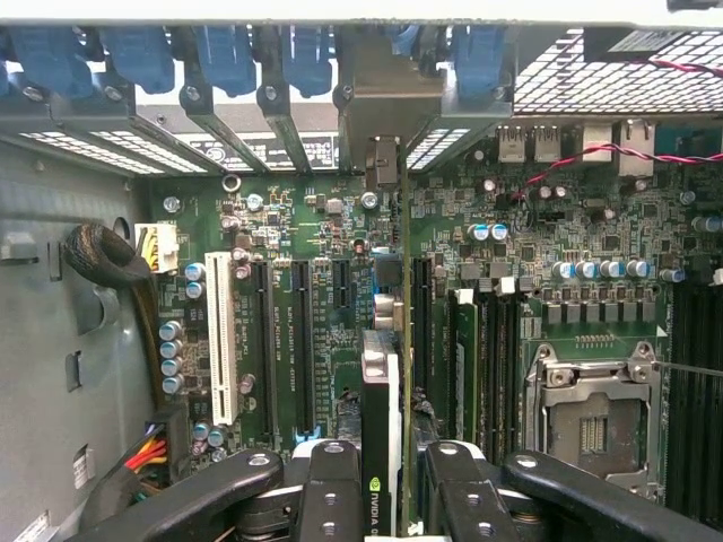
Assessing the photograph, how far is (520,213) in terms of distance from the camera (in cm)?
23.2

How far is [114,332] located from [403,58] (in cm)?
17.0

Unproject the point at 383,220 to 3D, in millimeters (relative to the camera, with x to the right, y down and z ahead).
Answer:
(12, -29, 229)

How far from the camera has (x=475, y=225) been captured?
0.23 meters

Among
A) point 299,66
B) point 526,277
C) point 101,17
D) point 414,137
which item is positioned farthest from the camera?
point 526,277

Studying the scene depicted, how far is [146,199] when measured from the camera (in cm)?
22.3

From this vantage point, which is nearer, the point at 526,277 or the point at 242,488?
the point at 242,488

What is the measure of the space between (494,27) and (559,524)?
0.358ft

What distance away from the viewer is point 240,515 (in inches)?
3.51

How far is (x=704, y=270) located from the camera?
224mm

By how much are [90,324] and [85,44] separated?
0.376 feet

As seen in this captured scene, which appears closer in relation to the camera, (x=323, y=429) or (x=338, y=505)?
(x=338, y=505)

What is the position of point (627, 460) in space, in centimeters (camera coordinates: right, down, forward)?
(14.8, 10.2, 24.4)

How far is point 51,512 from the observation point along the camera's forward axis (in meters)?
0.15

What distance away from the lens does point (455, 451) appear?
106mm

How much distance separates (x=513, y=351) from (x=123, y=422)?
7.68 inches

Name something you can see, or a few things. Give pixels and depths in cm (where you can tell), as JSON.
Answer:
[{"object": "CPU socket", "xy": [589, 418], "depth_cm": 24.0}, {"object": "motherboard", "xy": [328, 226], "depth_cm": 22.9}, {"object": "gpu", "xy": [383, 383]}]

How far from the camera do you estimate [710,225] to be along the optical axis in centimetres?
23.1
